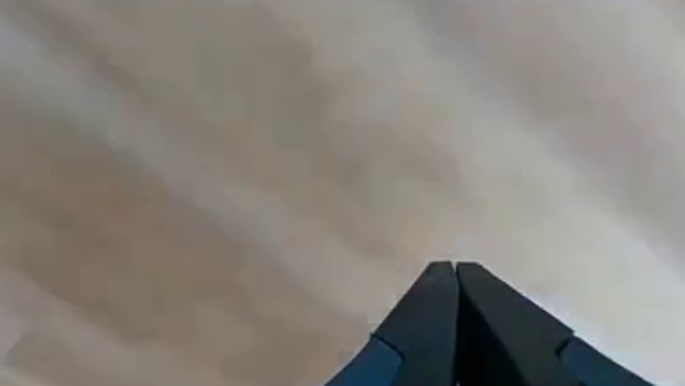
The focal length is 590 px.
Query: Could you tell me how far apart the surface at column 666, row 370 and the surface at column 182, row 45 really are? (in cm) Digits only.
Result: 15.1
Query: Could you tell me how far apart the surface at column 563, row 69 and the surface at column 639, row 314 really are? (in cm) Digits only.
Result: 7.2
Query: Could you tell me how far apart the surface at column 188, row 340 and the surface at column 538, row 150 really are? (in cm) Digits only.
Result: 8.7
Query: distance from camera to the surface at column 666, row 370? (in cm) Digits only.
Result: 15.8
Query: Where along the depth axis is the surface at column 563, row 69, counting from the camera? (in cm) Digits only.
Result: 12.6
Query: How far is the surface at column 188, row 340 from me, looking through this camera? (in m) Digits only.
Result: 0.128
